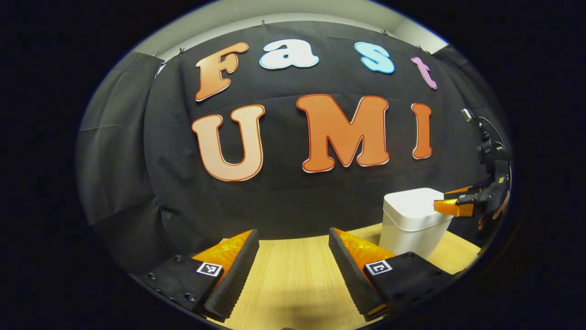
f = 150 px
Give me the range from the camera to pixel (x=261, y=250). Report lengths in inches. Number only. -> 23.0
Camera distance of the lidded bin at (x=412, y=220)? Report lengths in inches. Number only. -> 9.3
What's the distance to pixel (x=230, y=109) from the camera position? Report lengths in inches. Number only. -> 19.0
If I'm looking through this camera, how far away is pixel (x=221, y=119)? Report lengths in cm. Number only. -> 48.9
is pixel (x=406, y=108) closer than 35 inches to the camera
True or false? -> True.
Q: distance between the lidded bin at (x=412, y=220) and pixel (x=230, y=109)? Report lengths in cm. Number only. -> 69.3
